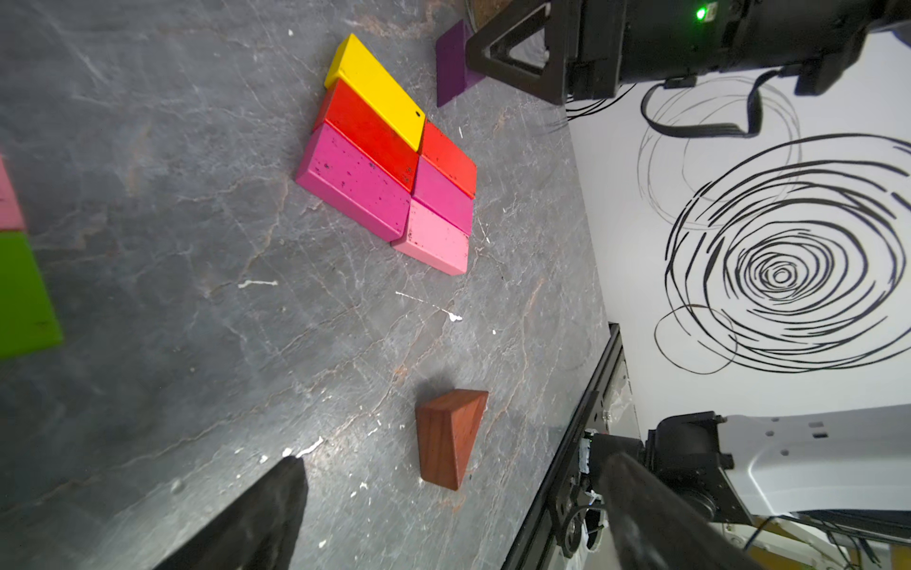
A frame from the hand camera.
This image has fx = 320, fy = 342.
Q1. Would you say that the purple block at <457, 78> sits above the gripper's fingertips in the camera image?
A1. Yep.

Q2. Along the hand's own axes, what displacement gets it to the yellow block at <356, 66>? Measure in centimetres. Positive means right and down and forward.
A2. (-5.3, -11.1, 14.6)

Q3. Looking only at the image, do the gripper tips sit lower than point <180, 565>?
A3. Nope.

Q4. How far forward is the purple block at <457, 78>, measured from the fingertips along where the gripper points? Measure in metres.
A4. 0.227

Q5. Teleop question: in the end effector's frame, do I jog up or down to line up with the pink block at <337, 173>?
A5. up

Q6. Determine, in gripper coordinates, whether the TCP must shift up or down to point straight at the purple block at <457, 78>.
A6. up

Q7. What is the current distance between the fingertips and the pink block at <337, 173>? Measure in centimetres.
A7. 13.4

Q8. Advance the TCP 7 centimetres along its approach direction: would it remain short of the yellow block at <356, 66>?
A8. Yep.

